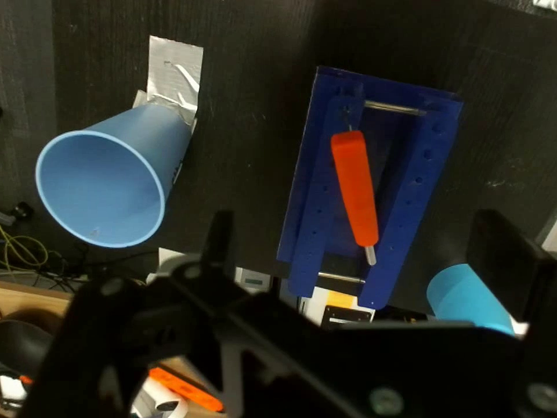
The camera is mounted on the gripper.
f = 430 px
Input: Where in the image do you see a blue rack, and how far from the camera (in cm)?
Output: (410, 198), 32 cm
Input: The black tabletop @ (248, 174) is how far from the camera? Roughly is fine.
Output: That's 43 cm.
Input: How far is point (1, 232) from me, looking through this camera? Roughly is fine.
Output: I'd estimate 144 cm.
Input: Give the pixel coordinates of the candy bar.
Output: I don't see a candy bar.
